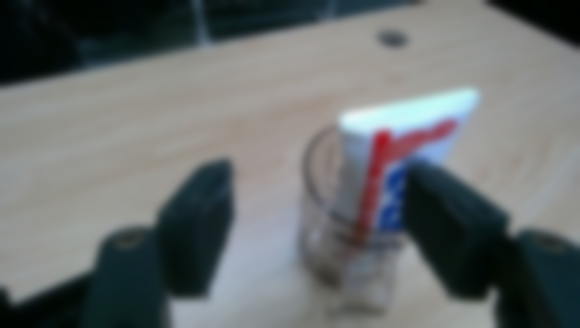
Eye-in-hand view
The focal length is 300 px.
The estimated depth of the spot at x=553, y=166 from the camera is 30.3 cm.
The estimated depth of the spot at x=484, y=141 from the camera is 32.2 cm.
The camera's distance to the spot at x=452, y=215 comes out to 7.4 cm.
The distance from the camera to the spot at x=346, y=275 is 14.2 cm.
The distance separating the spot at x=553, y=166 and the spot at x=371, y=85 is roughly 21.0 cm.
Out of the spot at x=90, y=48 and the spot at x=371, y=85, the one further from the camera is the spot at x=90, y=48.
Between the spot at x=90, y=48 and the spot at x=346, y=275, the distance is 186.9 cm.
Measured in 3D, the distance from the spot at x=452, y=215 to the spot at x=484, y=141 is 30.4 cm.
